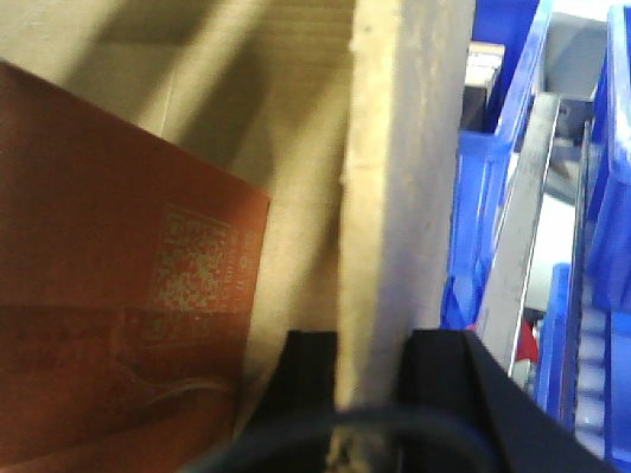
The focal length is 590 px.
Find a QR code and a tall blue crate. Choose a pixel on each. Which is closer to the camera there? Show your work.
QR code: at (191, 259), depth ≈ 21.3 cm
Tall blue crate: at (510, 19), depth ≈ 90.2 cm
Comparison: 21.3 < 90.2
Answer: QR code
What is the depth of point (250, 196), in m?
0.249
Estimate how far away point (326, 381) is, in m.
0.095
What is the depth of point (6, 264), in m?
0.131
